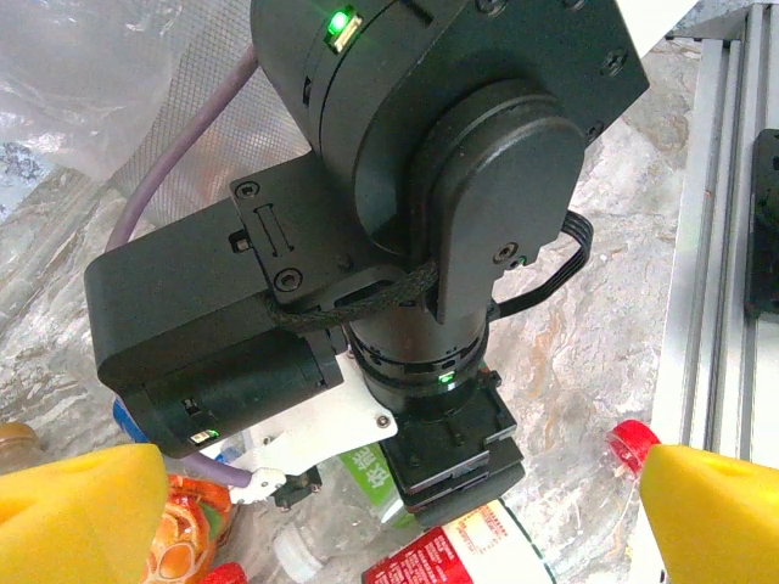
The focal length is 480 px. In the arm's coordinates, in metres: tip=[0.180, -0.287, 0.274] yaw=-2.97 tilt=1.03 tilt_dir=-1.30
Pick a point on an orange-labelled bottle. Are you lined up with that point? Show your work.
Orange-labelled bottle: at (195, 535)
Going straight down, the gripper lands at: (465, 554)
Gap right in the picture ≈ -0.166 m
Gap up in the picture ≈ 0.013 m
Picture right, in the arm's axes = (cos(yaw), sin(yaw)) = (cos(-2.97), sin(-2.97)) = (-0.985, -0.171)
Picture up, in the arm's axes = (-sin(yaw), cos(yaw)) = (0.171, -0.985)
Move = gap right × picture right + gap up × picture up = -0.166 × (-0.985, -0.171) + 0.013 × (0.171, -0.985) = (0.166, 0.016) m
Goal = tip + move = (0.180, -0.287) + (0.166, 0.016) = (0.346, -0.271) m
Length of the move = √(0.166² + 0.016²) = 0.167 m
Lined up (within 0.02 m)? 0.167 ≥ 0.02, so no
